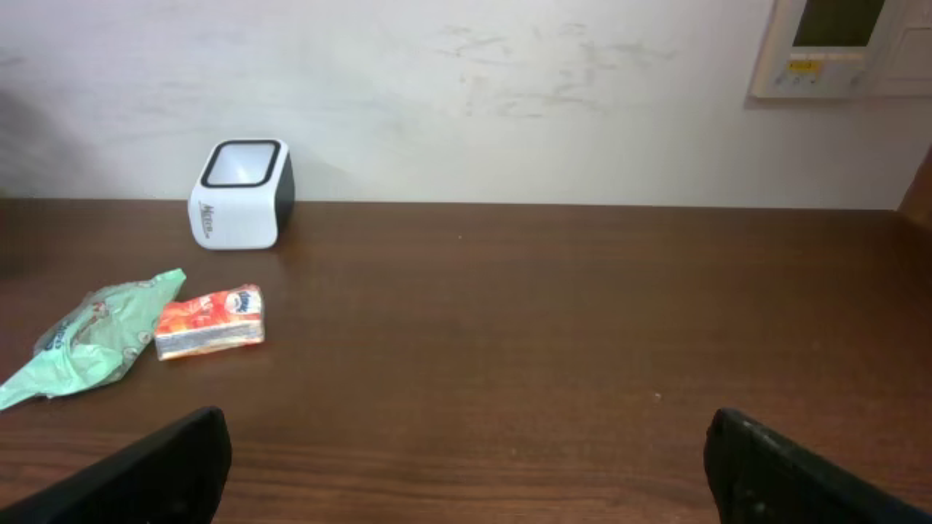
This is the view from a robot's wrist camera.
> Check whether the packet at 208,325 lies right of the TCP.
No.
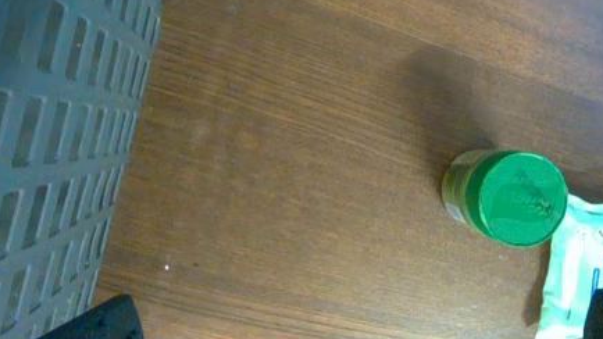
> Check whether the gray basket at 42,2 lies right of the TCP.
No.
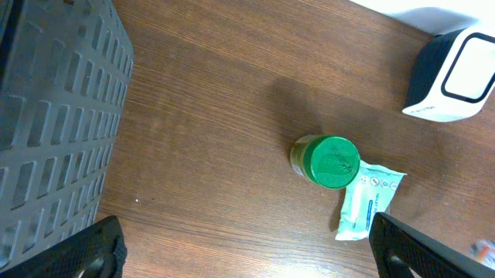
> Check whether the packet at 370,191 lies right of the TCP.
Yes.
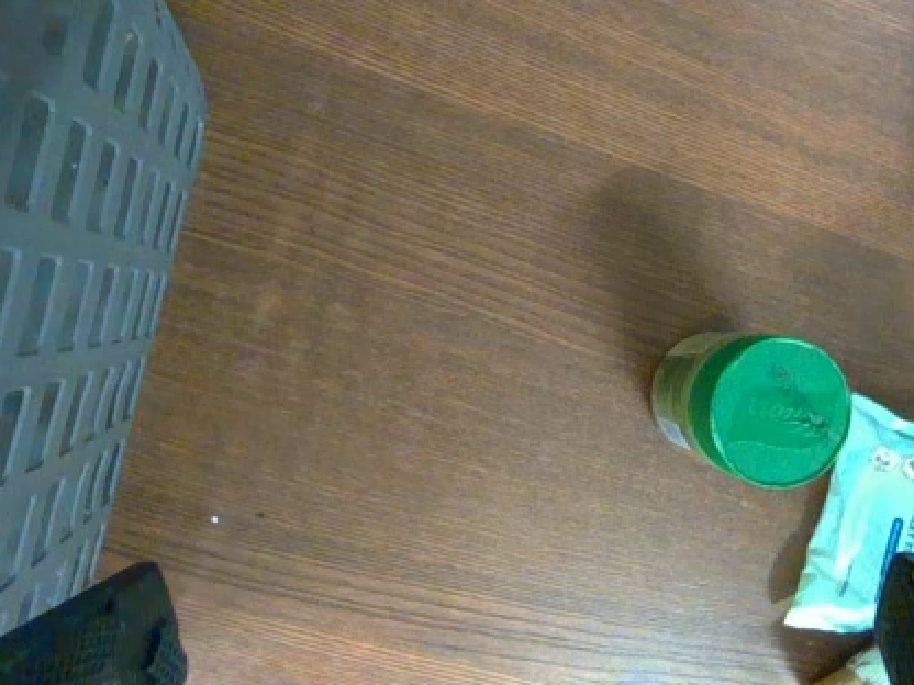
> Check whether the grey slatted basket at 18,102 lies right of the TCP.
No.
